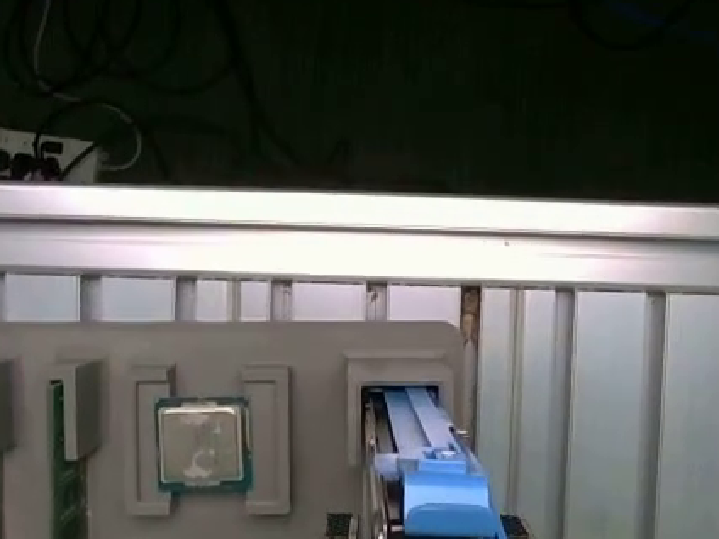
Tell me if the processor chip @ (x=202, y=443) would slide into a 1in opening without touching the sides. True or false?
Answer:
false
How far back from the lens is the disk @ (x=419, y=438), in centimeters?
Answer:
It's 18.1cm away.
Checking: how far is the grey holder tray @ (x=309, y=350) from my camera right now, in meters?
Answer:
Estimated at 0.273m.
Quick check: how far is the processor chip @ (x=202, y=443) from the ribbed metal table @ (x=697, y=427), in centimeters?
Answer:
It comes to 20.8cm.
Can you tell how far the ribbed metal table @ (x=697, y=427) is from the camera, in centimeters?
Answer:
Approximately 29.0cm.
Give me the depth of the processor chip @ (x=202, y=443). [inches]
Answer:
Roughly 10.2in.
